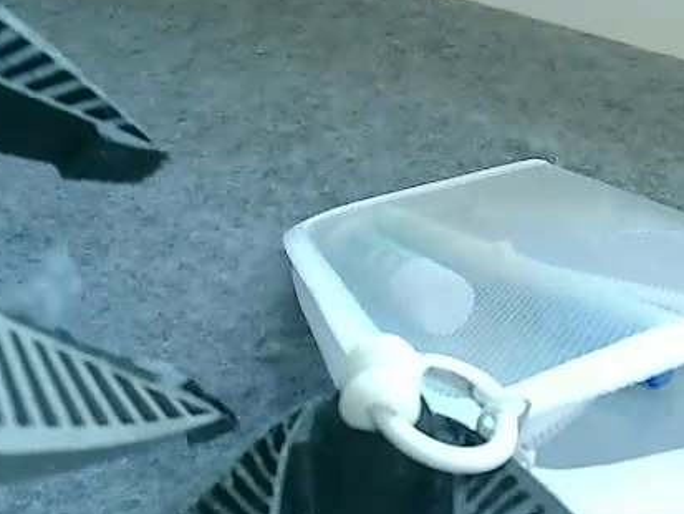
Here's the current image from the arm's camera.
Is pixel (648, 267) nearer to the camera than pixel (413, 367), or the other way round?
Pixel (413, 367)

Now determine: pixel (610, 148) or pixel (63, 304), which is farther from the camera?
Pixel (610, 148)

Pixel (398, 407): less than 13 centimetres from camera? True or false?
True

